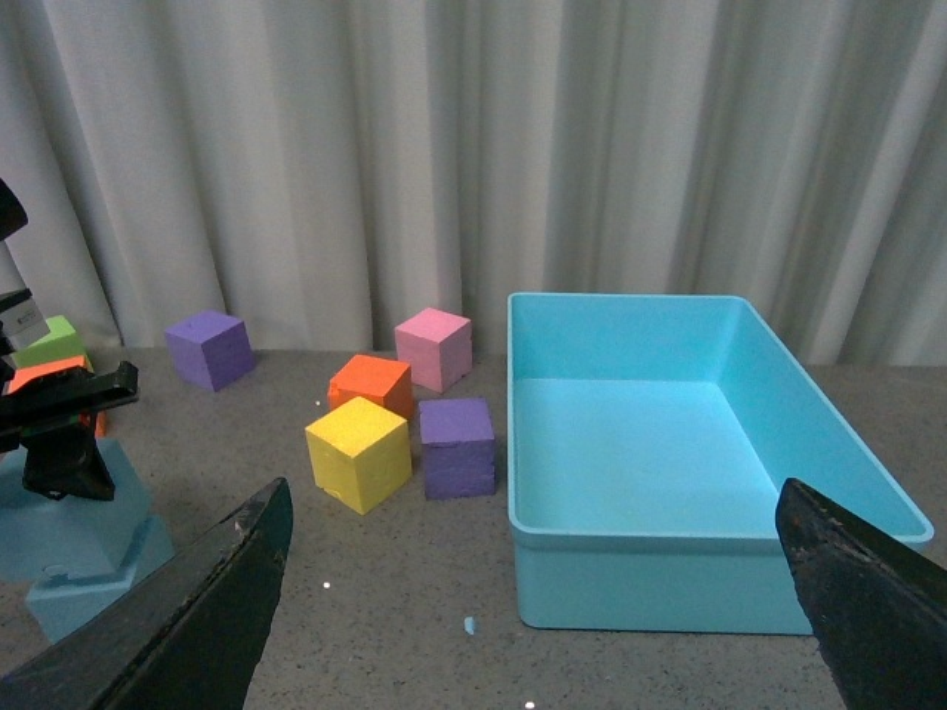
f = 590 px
Prompt: What's the approach distance from the fingertips to the block located at [360, 447] in inches?
Response: 11.1

